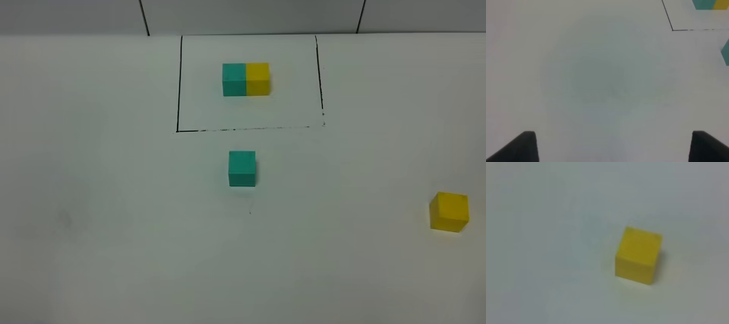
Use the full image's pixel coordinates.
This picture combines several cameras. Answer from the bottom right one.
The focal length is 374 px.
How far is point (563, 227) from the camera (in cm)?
44.2
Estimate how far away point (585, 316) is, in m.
0.370
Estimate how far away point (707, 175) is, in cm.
48.5
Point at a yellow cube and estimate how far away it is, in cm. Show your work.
Pixel: (638, 254)
Edge pixels: (631, 280), (643, 230)
Apparent size = √((643 - 631)² + (280 - 230)²) = 51 px
Physical size ≈ 5.3 cm
Depth = focal length × physical size / apparent size = 374 × 5.3 / 51 = 38.9 cm
